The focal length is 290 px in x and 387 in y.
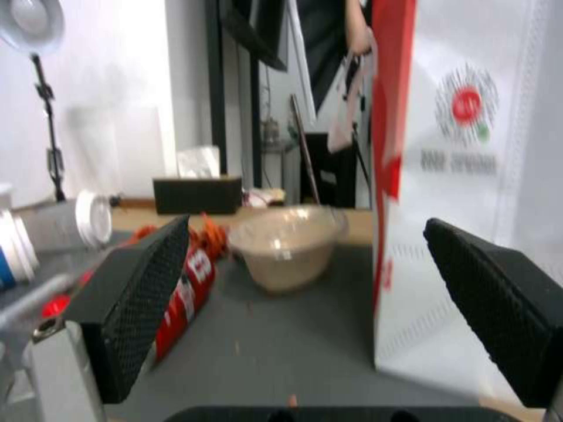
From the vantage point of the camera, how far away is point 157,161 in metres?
0.848

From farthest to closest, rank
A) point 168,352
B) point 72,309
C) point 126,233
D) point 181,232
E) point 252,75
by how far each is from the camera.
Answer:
point 252,75, point 126,233, point 168,352, point 181,232, point 72,309

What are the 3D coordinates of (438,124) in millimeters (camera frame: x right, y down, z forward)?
(123, -53, 223)

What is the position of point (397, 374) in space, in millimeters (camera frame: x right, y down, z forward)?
(107, 114, 266)

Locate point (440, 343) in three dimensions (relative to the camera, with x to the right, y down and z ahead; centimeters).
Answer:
(13.8, 8.5, 24.7)

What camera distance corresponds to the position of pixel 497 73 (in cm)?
20.6

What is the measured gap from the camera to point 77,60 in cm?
87.0

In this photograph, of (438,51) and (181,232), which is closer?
(181,232)

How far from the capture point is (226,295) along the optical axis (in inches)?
16.09

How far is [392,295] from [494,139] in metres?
0.122

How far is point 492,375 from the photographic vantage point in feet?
0.777

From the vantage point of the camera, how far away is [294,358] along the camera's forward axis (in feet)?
0.967

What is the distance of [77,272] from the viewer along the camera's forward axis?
0.459 meters

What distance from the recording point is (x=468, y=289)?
0.309 feet

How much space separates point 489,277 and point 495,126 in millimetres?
174

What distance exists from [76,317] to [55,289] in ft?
1.344

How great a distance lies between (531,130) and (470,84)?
4.9 cm

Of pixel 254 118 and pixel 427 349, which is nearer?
pixel 427 349

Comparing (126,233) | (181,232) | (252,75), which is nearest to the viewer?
(181,232)

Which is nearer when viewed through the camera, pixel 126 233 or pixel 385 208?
pixel 385 208

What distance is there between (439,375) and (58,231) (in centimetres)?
63.6

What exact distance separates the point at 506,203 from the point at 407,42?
4.76 inches

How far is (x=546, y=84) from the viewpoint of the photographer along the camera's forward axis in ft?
0.650
